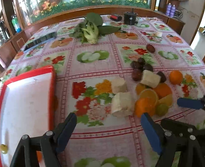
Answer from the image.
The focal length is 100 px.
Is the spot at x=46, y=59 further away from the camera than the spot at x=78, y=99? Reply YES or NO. YES
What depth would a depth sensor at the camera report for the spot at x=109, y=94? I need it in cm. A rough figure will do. about 18 cm
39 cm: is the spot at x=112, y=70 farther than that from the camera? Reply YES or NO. NO
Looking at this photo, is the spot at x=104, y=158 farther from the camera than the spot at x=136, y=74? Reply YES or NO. NO
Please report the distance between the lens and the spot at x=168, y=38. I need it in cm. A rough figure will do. about 31 cm
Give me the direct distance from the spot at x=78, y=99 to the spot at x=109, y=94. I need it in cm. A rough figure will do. about 6 cm
